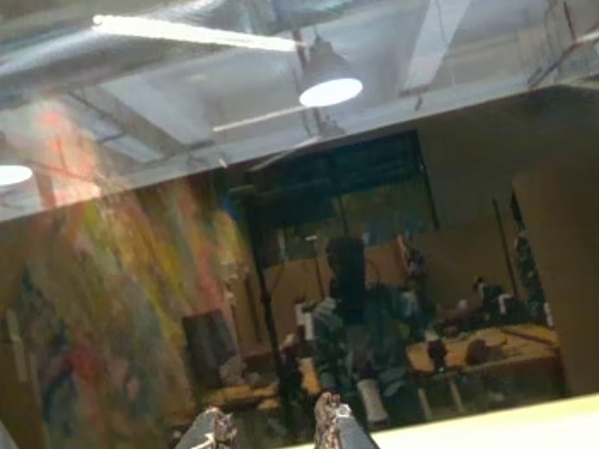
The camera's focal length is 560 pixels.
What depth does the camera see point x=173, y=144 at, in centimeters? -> 86.8 centimeters
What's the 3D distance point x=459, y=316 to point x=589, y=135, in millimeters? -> 310 millimeters
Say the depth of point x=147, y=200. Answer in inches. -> 34.1 inches
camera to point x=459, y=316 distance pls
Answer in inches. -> 31.9 inches
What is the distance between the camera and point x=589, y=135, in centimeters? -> 80.4 centimeters
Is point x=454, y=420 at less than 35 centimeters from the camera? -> no
